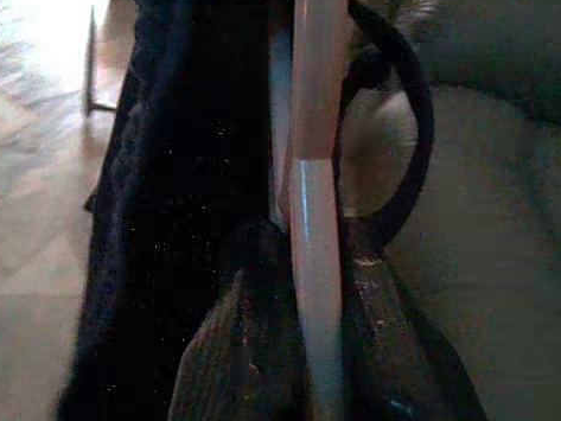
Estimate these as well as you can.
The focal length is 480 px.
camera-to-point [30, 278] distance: 84.1 centimeters
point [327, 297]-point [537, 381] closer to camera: point [327, 297]
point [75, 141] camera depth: 111.0 centimeters
